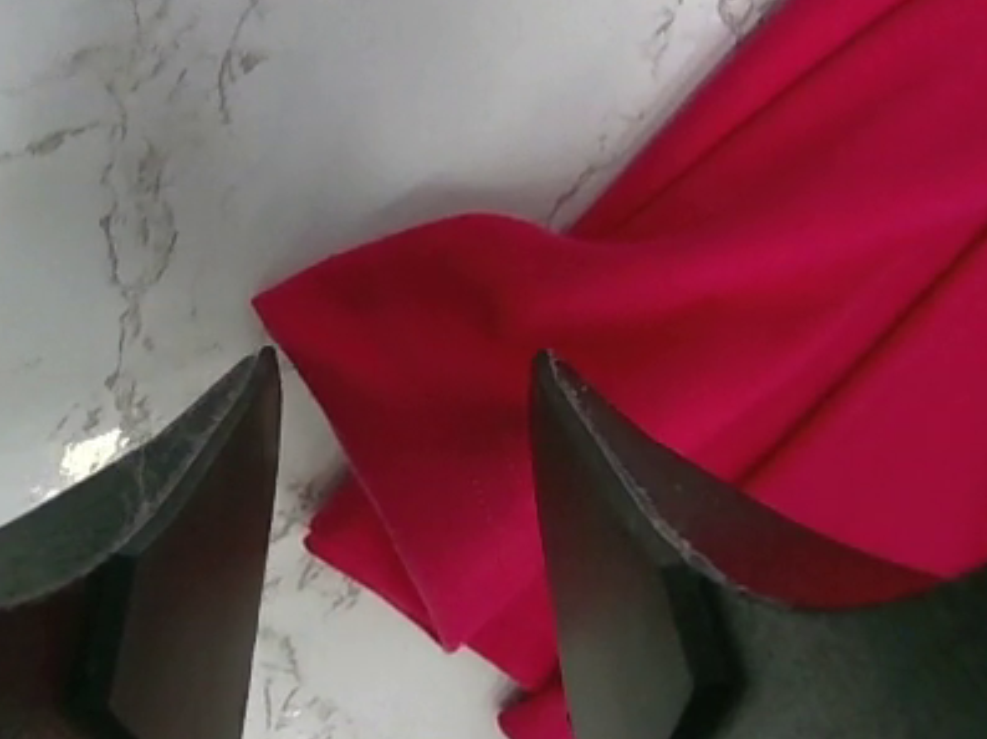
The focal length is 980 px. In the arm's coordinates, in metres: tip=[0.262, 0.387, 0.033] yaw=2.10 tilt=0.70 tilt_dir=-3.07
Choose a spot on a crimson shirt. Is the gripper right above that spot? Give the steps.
Crimson shirt: at (866, 195)
Where the gripper would land: (389, 370)
Error right in the image ≈ 0.089 m
Error up in the image ≈ 0.022 m
Image right, in the arm's axes = (cos(yaw), sin(yaw)) = (cos(2.10), sin(2.10)) = (-0.505, 0.863)
Image up, in the arm's axes = (-sin(yaw), cos(yaw)) = (-0.863, -0.505)
Move = error right × image right + error up × image up = 0.089 × (-0.505, 0.863) + 0.022 × (-0.863, -0.505) = (-0.064, 0.066) m
New position = tip + move = (0.262, 0.387) + (-0.064, 0.066) = (0.198, 0.453) m
Length of the move = √((-0.064)² + 0.066²) = 0.092 m
Lined up (within 0.02 m)? 0.092 ≥ 0.02, so no
